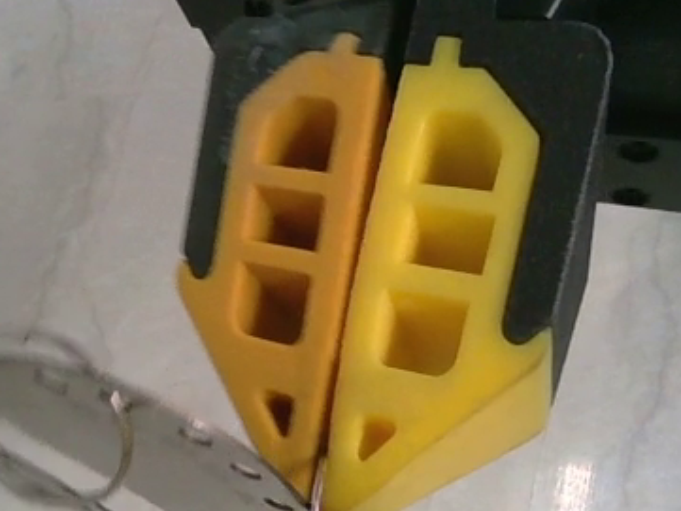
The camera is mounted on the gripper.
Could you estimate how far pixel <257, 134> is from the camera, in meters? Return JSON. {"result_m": 0.104}
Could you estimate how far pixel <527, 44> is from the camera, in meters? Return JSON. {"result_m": 0.095}
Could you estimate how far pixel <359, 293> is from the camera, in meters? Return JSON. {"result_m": 0.097}
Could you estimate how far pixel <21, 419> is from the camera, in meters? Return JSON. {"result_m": 0.347}
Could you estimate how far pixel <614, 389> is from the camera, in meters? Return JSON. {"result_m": 0.406}
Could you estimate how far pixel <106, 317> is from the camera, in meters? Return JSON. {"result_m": 0.378}
